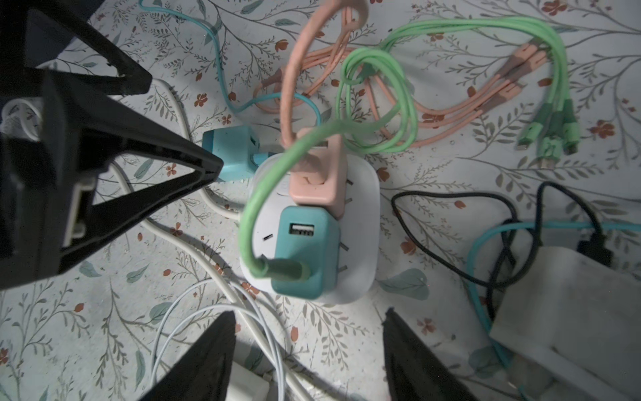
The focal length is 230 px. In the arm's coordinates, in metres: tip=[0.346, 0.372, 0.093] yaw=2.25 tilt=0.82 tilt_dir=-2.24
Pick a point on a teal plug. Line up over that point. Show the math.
Teal plug: at (304, 250)
Where the gripper would land: (331, 302)
Gap right in the picture: about -0.002 m
Gap up in the picture: about 0.028 m
Picture right, in the arm's axes = (cos(yaw), sin(yaw)) = (cos(2.25), sin(2.25)) = (-0.628, 0.778)
Picture up, in the arm's axes = (-sin(yaw), cos(yaw)) = (-0.778, -0.628)
Move = gap right * picture right + gap up * picture up = -0.002 * (-0.628, 0.778) + 0.028 * (-0.778, -0.628) = (-0.021, -0.019) m
Target = tip + move = (0.346, 0.372) + (-0.021, -0.019) = (0.325, 0.353) m
Distance to move = sqrt((-0.021)^2 + (-0.019)^2) = 0.028 m
Lined up to begin with (within 0.02 m)? 0.028 >= 0.02, so no
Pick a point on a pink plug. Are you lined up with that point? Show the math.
Pink plug: at (321, 176)
Where the gripper would land: (331, 302)
Gap right in the picture: about 0.008 m, ignoring height (the point only appears left of the landing spot because of the viewpoint)
Gap up in the picture: about 0.059 m
Picture right, in the arm's axes = (cos(yaw), sin(yaw)) = (cos(2.25), sin(2.25)) = (-0.628, 0.778)
Picture up, in the arm's axes = (-sin(yaw), cos(yaw)) = (-0.778, -0.628)
Move = gap right * picture right + gap up * picture up = 0.008 * (-0.628, 0.778) + 0.059 * (-0.778, -0.628) = (-0.051, -0.031) m
Target = tip + move = (0.346, 0.372) + (-0.051, -0.031) = (0.295, 0.341) m
Distance to move = sqrt((-0.051)^2 + (-0.031)^2) = 0.060 m
Lined up (within 0.02 m)? 0.060 >= 0.02, so no
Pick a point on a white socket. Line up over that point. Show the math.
White socket: at (364, 194)
Where the gripper would land: (331, 302)
Gap right in the picture: about 0.028 m
Gap up in the picture: about 0.067 m
Picture right, in the arm's axes = (cos(yaw), sin(yaw)) = (cos(2.25), sin(2.25)) = (-0.628, 0.778)
Picture up, in the arm's axes = (-sin(yaw), cos(yaw)) = (-0.778, -0.628)
Move = gap right * picture right + gap up * picture up = 0.028 * (-0.628, 0.778) + 0.067 * (-0.778, -0.628) = (-0.070, -0.020) m
Target = tip + move = (0.346, 0.372) + (-0.070, -0.020) = (0.276, 0.352) m
Distance to move = sqrt((-0.070)^2 + (-0.020)^2) = 0.073 m
Lined up to begin with (within 0.02 m)? 0.073 >= 0.02, so no
